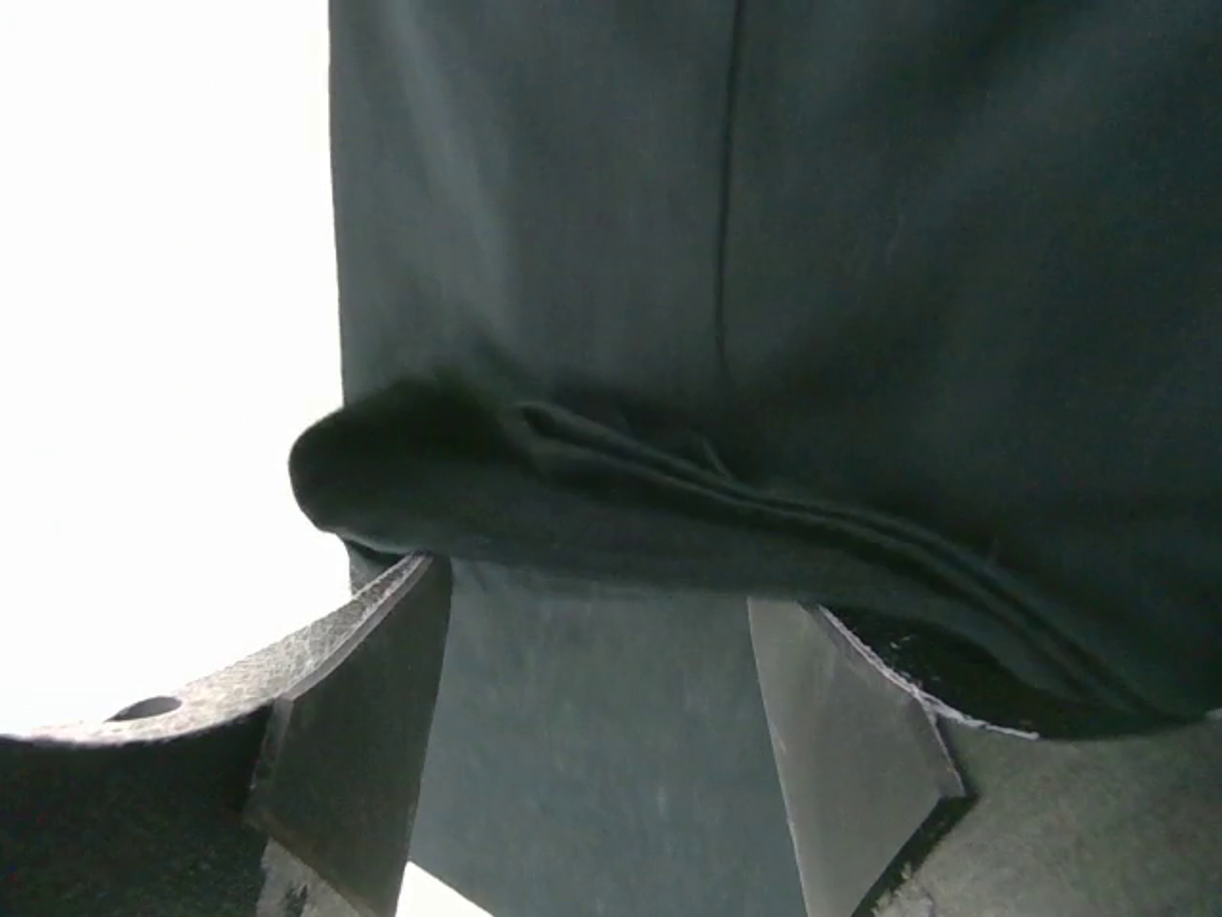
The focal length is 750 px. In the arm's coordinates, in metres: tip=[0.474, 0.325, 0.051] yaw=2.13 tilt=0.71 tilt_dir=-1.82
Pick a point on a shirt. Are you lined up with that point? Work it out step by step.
Shirt: at (631, 488)
Going straight down, the gripper lands at: (610, 554)
Offset right in the image ~ -0.002 m
Offset up in the image ~ 0.010 m
Image right, in the arm's axes = (cos(yaw), sin(yaw)) = (cos(2.13), sin(2.13)) = (-0.531, 0.848)
Image up, in the arm's axes = (-sin(yaw), cos(yaw)) = (-0.848, -0.531)
Move = offset right * image right + offset up * image up = -0.002 * (-0.531, 0.848) + 0.010 * (-0.848, -0.531) = (-0.007, -0.007) m
New position = tip + move = (0.474, 0.325) + (-0.007, -0.007) = (0.467, 0.318) m
Length of the move = sqrt((-0.007)**2 + (-0.007)**2) = 0.010 m
Lined up (within 0.02 m)? 0.010 < 0.02, so yes
